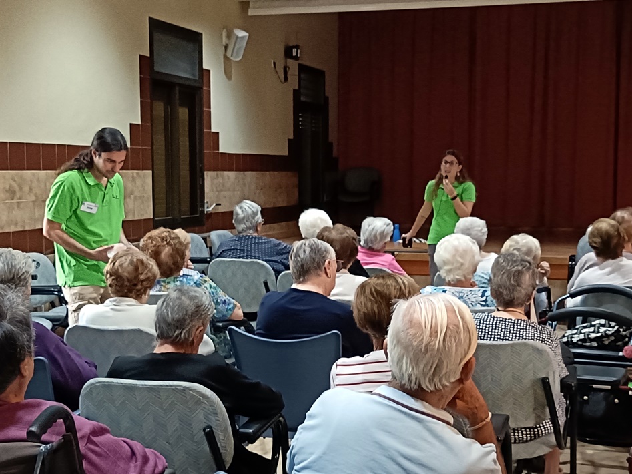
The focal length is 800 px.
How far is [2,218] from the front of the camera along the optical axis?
535 centimetres

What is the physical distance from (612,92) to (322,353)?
9.12 meters

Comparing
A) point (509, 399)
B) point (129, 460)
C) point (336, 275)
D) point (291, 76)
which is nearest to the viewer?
point (129, 460)

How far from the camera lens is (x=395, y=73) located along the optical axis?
11.5 meters

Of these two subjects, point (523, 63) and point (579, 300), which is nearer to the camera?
point (579, 300)

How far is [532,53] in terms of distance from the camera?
10974 millimetres

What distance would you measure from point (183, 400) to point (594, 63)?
32.6 ft

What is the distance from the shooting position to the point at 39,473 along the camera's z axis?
1.51 metres

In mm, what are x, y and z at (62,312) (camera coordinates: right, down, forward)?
(-1551, 463, 4901)

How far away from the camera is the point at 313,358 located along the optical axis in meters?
2.90

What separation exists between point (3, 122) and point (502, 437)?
14.2ft

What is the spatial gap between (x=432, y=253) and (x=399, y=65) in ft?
18.6

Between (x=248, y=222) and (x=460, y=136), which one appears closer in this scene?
(x=248, y=222)

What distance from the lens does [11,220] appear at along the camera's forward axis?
17.8 ft

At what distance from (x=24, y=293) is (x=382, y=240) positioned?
8.07ft

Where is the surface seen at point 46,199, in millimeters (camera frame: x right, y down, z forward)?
(-1956, -269, 5814)

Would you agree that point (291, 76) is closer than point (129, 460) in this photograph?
No

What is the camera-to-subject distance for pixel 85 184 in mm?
4273

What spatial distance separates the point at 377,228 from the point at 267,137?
494cm

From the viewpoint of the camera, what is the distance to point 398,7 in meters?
8.24

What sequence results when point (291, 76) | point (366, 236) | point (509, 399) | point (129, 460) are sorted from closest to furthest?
point (129, 460) → point (509, 399) → point (366, 236) → point (291, 76)

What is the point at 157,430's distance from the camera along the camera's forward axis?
2.18 metres

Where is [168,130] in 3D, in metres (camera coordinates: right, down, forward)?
(-1.41, -1.02, 7.67)
